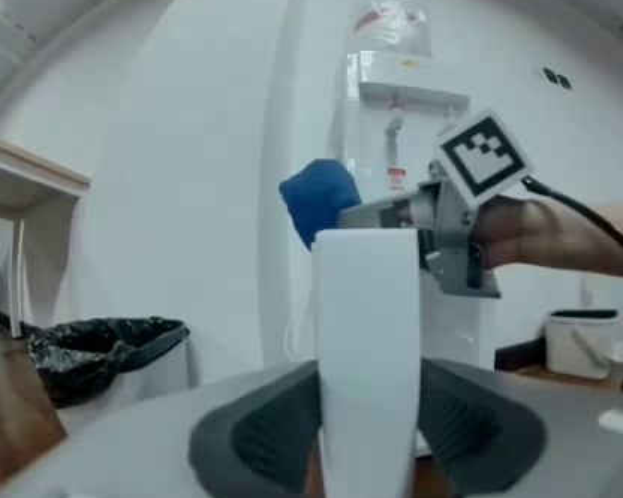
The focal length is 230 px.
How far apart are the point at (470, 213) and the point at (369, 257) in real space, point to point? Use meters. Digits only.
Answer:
0.127
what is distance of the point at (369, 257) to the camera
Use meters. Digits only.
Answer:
0.088
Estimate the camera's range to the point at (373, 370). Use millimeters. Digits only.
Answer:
84
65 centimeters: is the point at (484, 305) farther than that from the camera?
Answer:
no
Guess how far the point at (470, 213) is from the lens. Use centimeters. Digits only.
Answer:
15.3
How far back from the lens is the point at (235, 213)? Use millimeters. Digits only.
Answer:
426
